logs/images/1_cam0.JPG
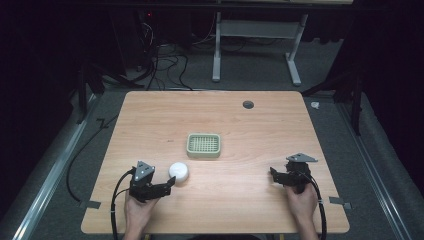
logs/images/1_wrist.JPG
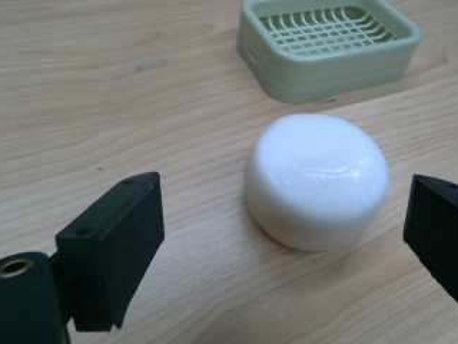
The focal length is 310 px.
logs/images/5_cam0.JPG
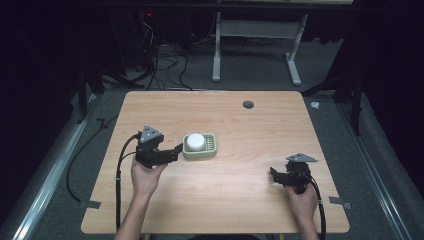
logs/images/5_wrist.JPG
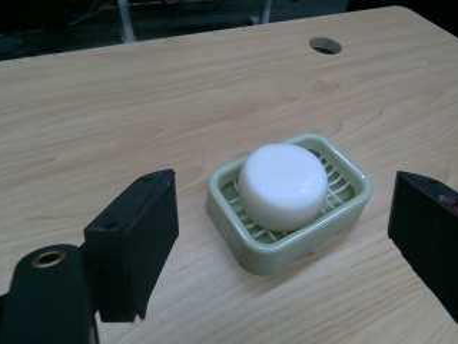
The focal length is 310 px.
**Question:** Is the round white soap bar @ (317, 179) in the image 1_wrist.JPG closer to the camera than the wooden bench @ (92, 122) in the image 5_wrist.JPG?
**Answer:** Yes

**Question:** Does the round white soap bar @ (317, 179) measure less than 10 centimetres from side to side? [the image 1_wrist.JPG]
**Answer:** Yes

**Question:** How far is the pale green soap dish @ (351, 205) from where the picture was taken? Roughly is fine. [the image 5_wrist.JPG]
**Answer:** Approx. 24 centimetres

